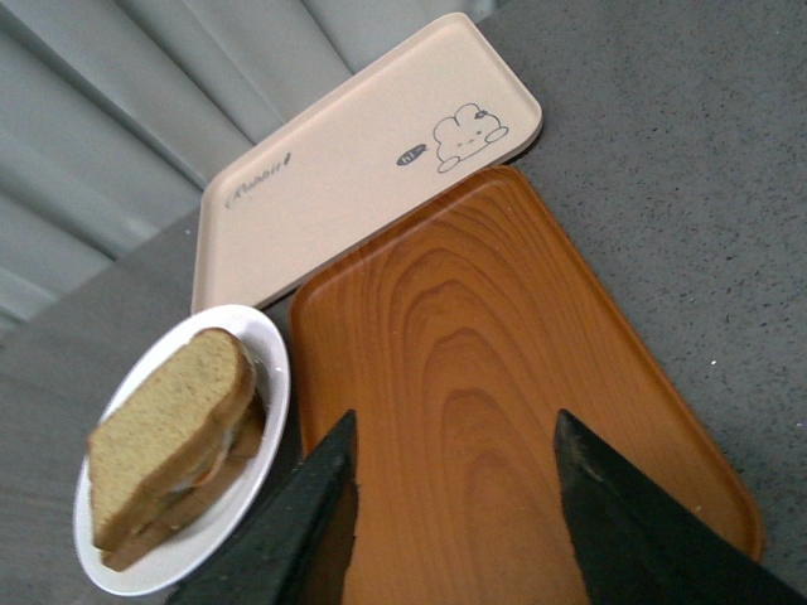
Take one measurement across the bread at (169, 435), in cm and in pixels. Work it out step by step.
Actual span ≈ 14.4 cm
Edge pixels: (91, 512), (248, 359)
Span in the image = √((248 - 91)² + (512 - 359)²) = 219 px
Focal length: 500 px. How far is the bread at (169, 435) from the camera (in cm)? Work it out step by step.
Distance from the camera = focal length · actual span / span in the image = 500 · 14.4 / 219 = 32.9 cm
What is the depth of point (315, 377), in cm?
38.6
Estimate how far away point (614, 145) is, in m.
0.36
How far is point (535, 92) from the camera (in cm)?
43.2
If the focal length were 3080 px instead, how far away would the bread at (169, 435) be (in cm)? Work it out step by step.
Distance from the camera = focal length · actual span / span in the image = 3080 · 14.4 / 219 = 202.5 cm
